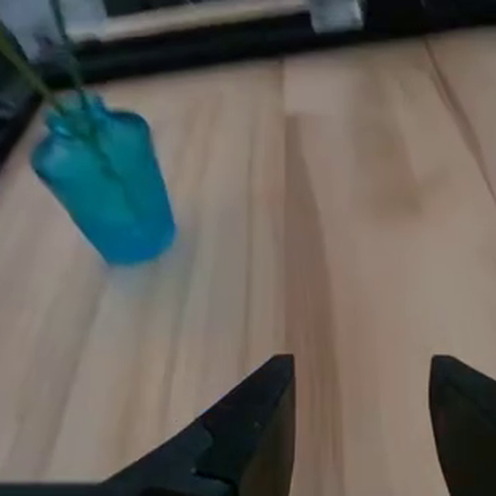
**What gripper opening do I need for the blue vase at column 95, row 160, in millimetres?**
Around 63 mm across.

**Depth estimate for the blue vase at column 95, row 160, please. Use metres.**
It's about 0.289 m away.

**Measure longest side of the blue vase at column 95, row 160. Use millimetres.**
Probably 97 mm.

